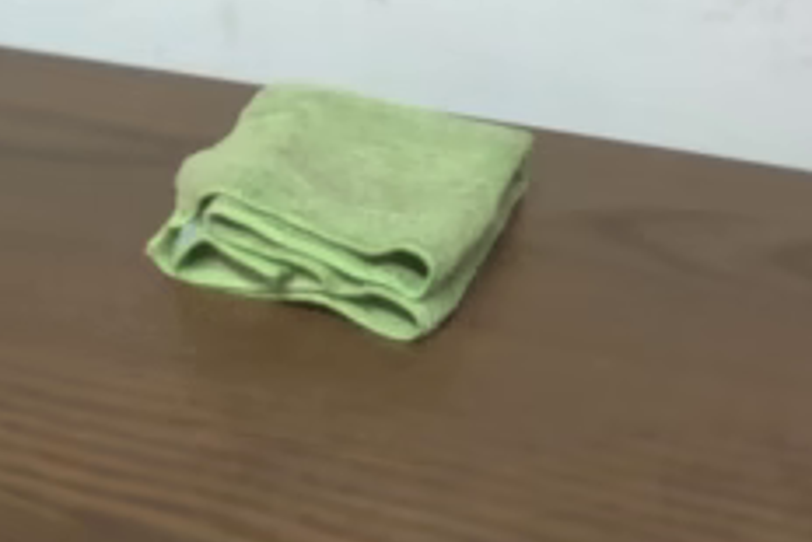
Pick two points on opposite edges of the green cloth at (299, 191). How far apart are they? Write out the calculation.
Actual span ≈ 13.0 cm
Opposite edges: (186, 161), (490, 243)
Apparent span = √((490 - 186)² + (243 - 161)²) = 315 px
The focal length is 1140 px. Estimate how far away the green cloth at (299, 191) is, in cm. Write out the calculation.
Depth = focal length × actual span / apparent span = 1140 × 13.0 / 315 = 47.0 cm
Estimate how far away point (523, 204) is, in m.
0.540
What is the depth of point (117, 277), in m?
0.461
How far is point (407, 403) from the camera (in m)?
0.406
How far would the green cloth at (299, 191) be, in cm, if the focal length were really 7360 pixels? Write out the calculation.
Depth = focal length × actual span / apparent span = 7360 × 13.0 / 315 = 303.7 cm
